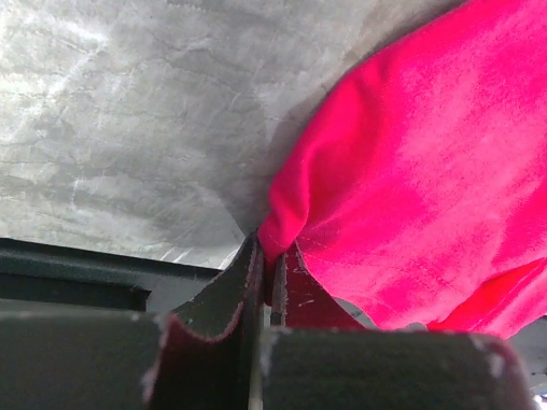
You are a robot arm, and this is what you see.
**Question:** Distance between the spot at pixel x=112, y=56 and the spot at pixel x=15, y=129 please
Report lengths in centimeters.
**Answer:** My estimate is 3.1 cm.

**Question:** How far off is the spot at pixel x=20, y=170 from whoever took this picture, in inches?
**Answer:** About 4.4 in.

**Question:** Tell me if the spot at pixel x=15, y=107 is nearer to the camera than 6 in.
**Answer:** yes

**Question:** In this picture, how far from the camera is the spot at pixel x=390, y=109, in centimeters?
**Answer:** About 11.1 cm.

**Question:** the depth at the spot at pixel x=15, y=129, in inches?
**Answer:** The camera is 4.0 in from the spot at pixel x=15, y=129.

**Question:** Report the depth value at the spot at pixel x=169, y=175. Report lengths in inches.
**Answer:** It's roughly 4.8 in from the lens.

